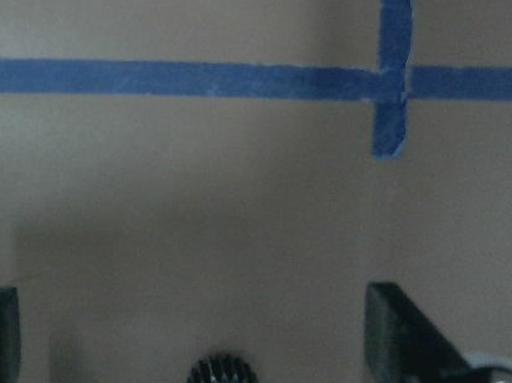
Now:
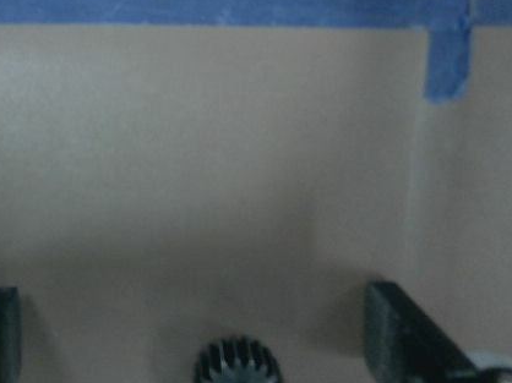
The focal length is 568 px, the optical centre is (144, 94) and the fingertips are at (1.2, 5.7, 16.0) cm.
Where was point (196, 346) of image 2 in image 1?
[188, 362]
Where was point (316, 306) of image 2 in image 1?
[288, 327]
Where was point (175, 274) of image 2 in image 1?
[170, 301]
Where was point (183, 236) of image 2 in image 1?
[177, 269]
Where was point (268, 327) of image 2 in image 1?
[249, 344]
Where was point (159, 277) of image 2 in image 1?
[157, 303]
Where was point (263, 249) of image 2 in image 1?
[244, 279]
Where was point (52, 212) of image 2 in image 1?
[66, 250]
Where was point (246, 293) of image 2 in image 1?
[230, 316]
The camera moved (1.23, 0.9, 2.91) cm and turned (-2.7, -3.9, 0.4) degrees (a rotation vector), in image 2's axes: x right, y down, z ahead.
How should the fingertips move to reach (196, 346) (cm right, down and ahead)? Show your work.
Same point in image 1: (188, 362)
Lens distortion: small
Corrected for the turn = (188, 362) rotated by (2.7, 3.9, -0.4) degrees = (228, 331)
Parallax in x = 228 - 196 = 32 px
Pixels from centre = 228 - 144 = 84 px
Depth = (focal length * move right - pixels from centre * move ahead) / parallax = (568 * 1.23 - 84 * 2.91) / 32 = (698.64 - 244.44) / 32 = 454.2 / 32 = 14.2 cm
Right of the camera = (x - centre x) * depth / focal length = (196 - 144) * 14.2 / 568 = 1.3 cm
Down from the camera = (y - centre y) * depth / focal length = (346 - 94) * 14.2 / 568 = 6.3 cm
From the fingertips = (right, down, depth) - fingertips = (1.3, 6.3, 14.2) - (1.2, 5.7, 16.0) = (0.1, 0.6, -1.8) cm
Would closing now pinch that exact spot? yes
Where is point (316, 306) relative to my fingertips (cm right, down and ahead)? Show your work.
Same point in image 1: (288, 327)
Lens distortion: small
Corrected for the turn = (288, 327) rotated by (2.7, 3.9, -0.4) degrees = (328, 299)
Parallax in x = 328 - 316 = 12 px
Pixels from centre = 328 - 144 = 184 px
Depth = (focal length * move right - pixels from centre * move ahead) / parallax = (568 * 1.23 - 184 * 2.91) / 12 = (698.64 - 535.44) / 12 = 163.2 / 12 = 13.6 cm
Right of the camera = (x - centre x) * depth / focal length = (316 - 144) * 13.6 / 568 = 4.1 cm
Down from the camera = (y - centre y) * depth / focal length = (306 - 94) * 13.6 / 568 = 5.1 cm
From the fingertips = (right, down, depth) - fingertips = (4.1, 5.1, 13.6) - (1.2, 5.7, 16.0) = (2.9, -0.6, -2.4) cm
Would closing now pinch that exact spot? maybe
